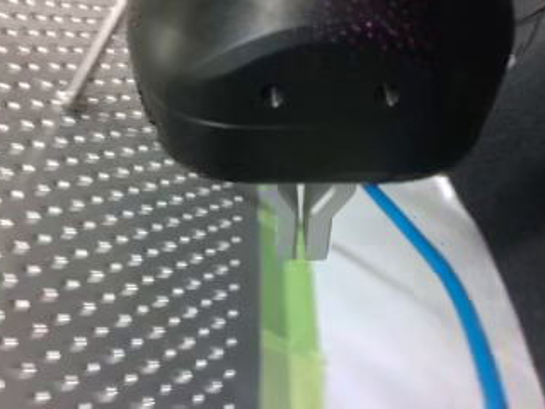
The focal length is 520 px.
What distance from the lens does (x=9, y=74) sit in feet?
1.040

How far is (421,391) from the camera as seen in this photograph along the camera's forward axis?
1.350 ft

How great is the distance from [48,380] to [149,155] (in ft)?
0.553

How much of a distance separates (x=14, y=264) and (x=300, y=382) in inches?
7.31

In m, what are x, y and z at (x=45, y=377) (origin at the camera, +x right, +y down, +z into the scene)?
(-0.104, 0.079, 0.233)

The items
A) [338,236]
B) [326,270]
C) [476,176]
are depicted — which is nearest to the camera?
[326,270]

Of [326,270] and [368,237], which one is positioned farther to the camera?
[368,237]

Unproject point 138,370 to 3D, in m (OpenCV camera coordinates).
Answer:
(-0.069, 0.086, 0.265)

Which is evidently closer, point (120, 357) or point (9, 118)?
point (120, 357)

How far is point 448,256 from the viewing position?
60.0cm

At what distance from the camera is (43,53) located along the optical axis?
34.6cm

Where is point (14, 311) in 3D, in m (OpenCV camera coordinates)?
(-0.121, 0.050, 0.241)

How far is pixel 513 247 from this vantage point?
0.671m

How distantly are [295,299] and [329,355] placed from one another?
1.80 inches

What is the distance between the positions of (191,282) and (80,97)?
144 mm

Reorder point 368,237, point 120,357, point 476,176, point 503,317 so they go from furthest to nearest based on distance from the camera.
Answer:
point 476,176
point 503,317
point 368,237
point 120,357

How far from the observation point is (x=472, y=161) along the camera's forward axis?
74.3 cm

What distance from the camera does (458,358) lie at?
0.476 metres

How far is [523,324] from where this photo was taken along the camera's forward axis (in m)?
0.623

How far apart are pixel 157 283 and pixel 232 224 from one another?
87 millimetres

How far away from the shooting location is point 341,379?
358 mm

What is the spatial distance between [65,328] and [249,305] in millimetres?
123

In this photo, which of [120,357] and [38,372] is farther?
[120,357]
